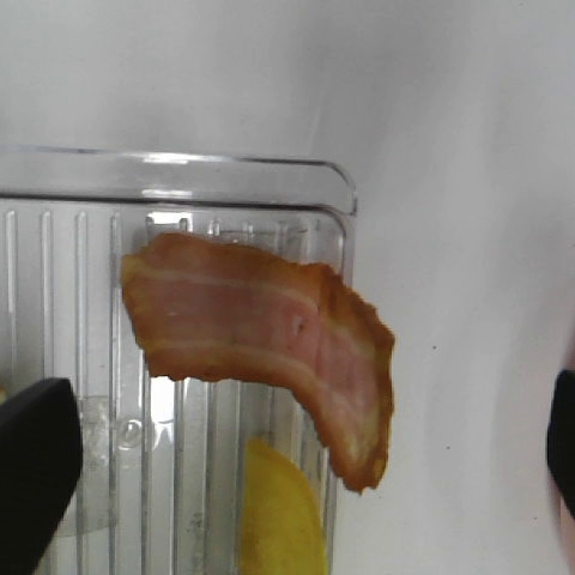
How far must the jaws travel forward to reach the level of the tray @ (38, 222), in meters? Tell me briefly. Measured along the approach axis, the fingertips are short of the tray @ (38, 222) by 0.09 meters.
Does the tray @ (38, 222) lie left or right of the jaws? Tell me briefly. From the hand's current position, the tray @ (38, 222) is to the left.
